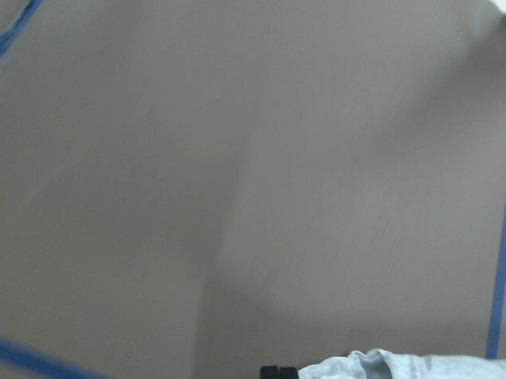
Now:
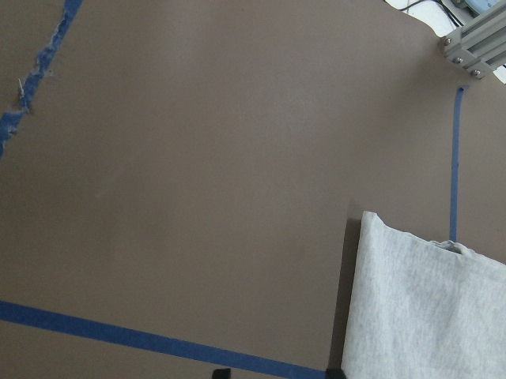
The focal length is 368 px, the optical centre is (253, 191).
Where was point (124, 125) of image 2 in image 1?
[65, 123]
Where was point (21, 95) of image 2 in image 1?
out of view
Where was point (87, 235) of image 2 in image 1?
[3, 242]
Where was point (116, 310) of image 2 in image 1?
[22, 329]
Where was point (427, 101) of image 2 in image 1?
[474, 99]
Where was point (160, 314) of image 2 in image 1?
[73, 340]
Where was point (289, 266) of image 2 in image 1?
[249, 297]
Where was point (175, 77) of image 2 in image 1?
[134, 71]
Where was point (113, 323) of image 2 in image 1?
[16, 343]
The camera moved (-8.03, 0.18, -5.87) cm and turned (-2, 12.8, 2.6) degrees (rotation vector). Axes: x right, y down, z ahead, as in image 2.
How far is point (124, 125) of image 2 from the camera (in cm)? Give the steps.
Match in image 1: (65, 123)
Lens distortion: small
Without the rotation = (65, 123) rotated by (2, -12.8, -2.6) degrees = (-60, 110)
Shift in x = -60 - 124 = -184 px
Pixels from centre = -60 - 253 = -313 px
Depth = (focal length * move right - pixels from centre * move ahead) / shift = (368 * (-8.03) - (-313) * (-5.87)) / (-184) = (-2955.04 - 1837.31) / (-184) = -4792.35 / (-184) = 26.0 cm
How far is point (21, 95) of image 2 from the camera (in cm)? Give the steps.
Match in image 1: out of view, so can't triangulate
Depth by eye ~ 23.7 cm
